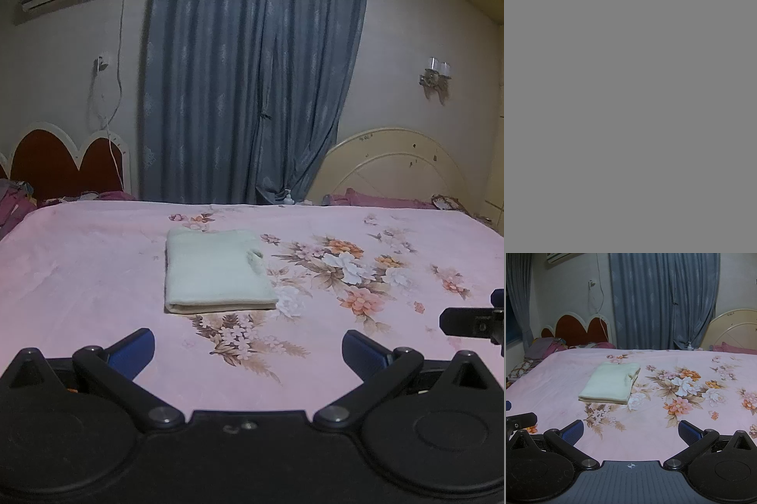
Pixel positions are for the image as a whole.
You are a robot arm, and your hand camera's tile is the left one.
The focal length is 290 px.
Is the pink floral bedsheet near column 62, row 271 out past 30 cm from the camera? yes
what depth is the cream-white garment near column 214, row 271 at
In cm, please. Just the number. 54.7
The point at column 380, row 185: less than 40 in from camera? no
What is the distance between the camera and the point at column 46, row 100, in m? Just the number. 1.533
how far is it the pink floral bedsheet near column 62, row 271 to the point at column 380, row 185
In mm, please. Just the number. 2219
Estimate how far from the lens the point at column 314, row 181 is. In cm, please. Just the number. 205.6
